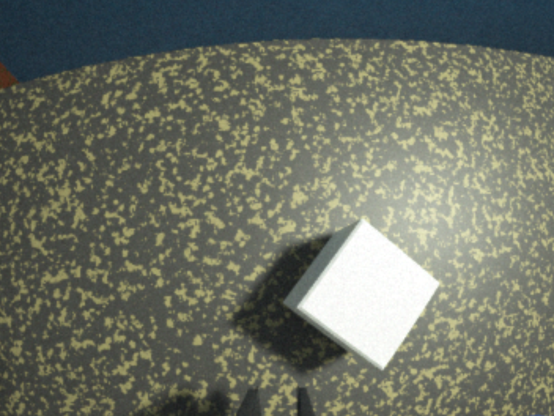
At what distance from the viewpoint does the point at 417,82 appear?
0.230 meters

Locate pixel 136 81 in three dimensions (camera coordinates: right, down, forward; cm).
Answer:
(-8.1, -7.3, 20.8)

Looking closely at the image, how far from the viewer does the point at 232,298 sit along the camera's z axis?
192 mm

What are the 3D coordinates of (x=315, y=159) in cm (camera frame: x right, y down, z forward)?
(2.1, -2.6, 21.1)

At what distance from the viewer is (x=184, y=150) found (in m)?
0.204

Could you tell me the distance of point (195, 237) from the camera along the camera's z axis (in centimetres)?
19.6

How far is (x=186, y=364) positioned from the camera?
18.3 cm

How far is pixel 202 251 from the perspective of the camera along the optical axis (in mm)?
195

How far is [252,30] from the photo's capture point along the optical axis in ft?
2.483

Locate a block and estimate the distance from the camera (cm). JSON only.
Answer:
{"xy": [362, 293], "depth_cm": 15.4}

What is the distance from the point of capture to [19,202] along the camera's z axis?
18.8cm
